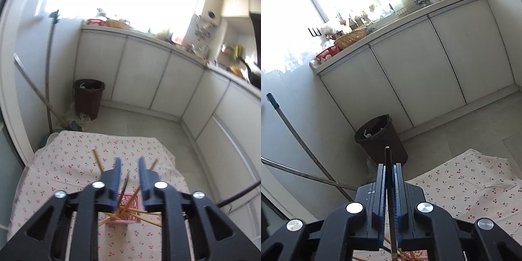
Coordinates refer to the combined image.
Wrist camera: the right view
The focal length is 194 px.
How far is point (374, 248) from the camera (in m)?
0.062
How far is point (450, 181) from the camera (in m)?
0.565
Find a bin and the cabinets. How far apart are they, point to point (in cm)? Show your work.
Bin: at (382, 138), depth ≈ 108.2 cm
Cabinets: at (425, 66), depth ≈ 114.9 cm
Difference in the image plane ≈ 50.7 cm
Depth difference = 114.9 - 108.2 = 6.7 cm
Distance = √(difference in the image plane² + depth difference²) = √(50.7² + 6.7²) = 51.1 cm
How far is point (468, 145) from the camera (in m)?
1.054
